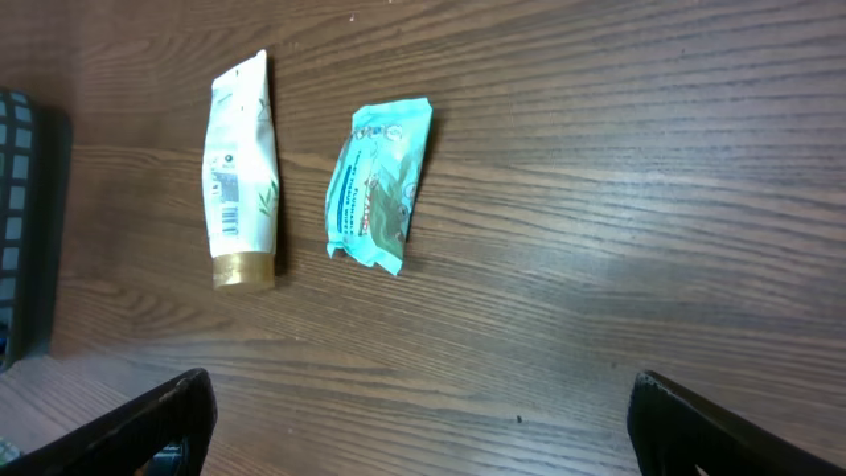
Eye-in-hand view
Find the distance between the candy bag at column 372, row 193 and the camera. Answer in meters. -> 0.295 meters
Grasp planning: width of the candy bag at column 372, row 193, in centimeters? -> 6.0 centimeters
